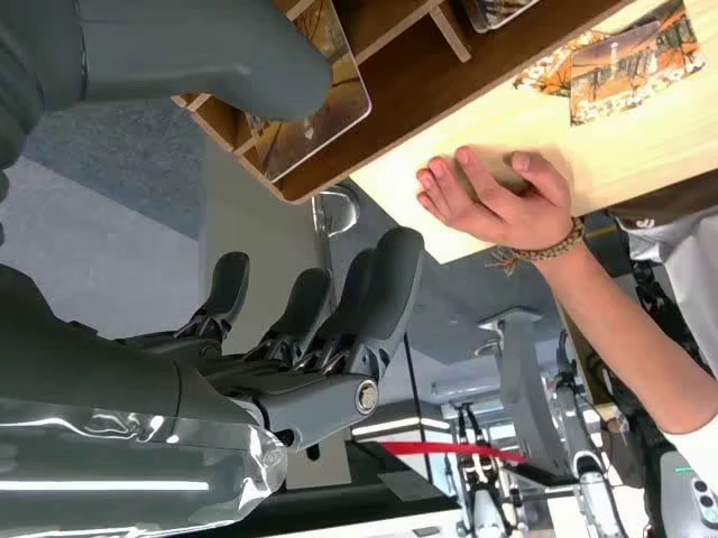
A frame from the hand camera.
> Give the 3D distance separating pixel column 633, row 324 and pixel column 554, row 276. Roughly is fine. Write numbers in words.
ten centimetres
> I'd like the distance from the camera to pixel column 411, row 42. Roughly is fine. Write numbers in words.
twenty centimetres
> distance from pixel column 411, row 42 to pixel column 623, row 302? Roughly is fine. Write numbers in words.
forty-two centimetres
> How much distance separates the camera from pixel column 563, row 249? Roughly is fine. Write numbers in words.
forty-eight centimetres
